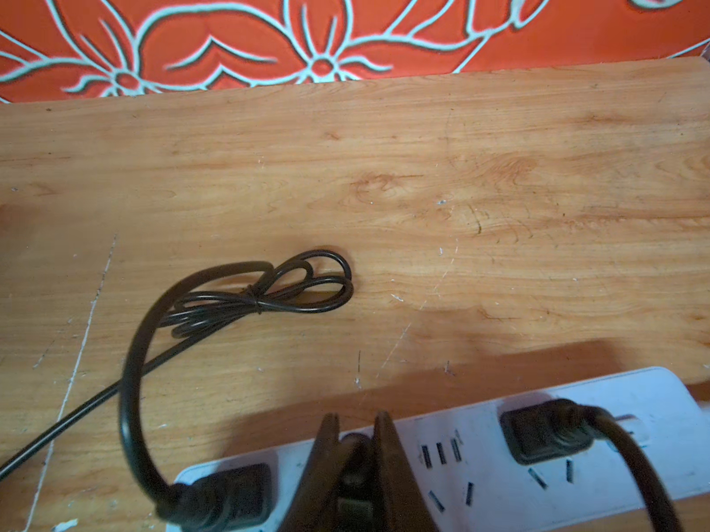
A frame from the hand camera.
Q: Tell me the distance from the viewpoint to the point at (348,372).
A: Seen from the camera, the point at (348,372) lies at a depth of 174 millimeters.
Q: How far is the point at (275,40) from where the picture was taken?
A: The distance between the lens and the point at (275,40) is 332 millimeters.
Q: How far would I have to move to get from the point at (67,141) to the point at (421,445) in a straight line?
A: The direct distance between the point at (67,141) and the point at (421,445) works out to 412 millimeters.
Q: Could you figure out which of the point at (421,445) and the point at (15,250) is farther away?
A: Of the point at (421,445) and the point at (15,250), the camera is farther from the point at (15,250).
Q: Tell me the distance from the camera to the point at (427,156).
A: The range from the camera to the point at (427,156) is 262 millimeters.
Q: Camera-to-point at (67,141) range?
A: From where the picture was taken, the point at (67,141) is about 303 millimeters away.
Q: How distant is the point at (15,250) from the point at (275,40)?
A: The straight-line distance between the point at (275,40) and the point at (15,250) is 302 millimeters.
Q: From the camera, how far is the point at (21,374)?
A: From the viewpoint of this photo, the point at (21,374) is 184 millimeters away.
